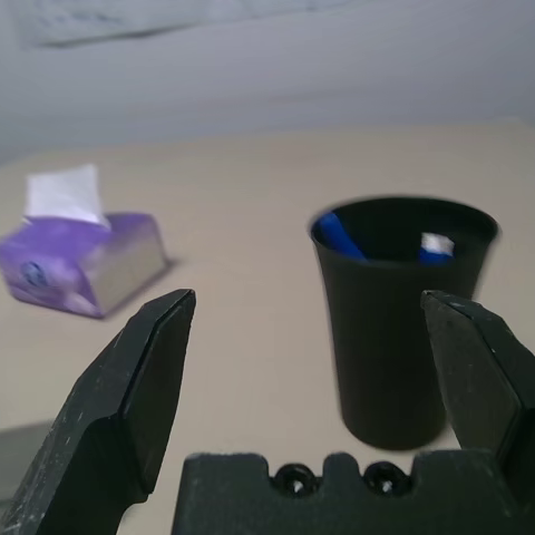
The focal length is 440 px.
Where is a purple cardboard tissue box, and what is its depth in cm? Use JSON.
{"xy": [74, 266], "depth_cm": 35.4}
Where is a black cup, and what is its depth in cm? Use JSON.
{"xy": [388, 389], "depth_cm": 20.6}
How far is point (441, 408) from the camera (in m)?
0.220
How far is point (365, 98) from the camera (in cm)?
138.7
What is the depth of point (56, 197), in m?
0.408
